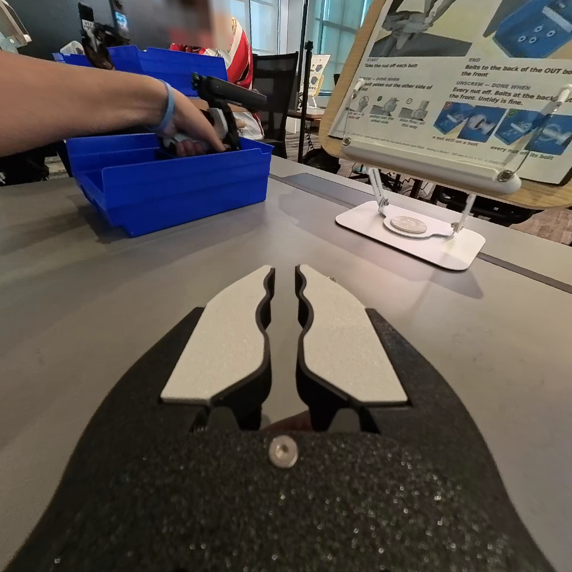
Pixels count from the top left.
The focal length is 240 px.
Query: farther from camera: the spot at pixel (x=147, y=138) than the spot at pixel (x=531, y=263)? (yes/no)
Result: Yes.
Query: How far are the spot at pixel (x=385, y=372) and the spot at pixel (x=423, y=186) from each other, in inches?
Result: Around 116.6 in.
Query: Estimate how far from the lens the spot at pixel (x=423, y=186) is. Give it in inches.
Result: Around 97.2 in.
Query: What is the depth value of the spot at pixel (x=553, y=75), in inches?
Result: Around 9.2 in.
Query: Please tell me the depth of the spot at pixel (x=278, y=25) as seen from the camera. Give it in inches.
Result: Around 190.7 in.
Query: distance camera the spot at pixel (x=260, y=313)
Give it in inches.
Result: Around 3.7 in.
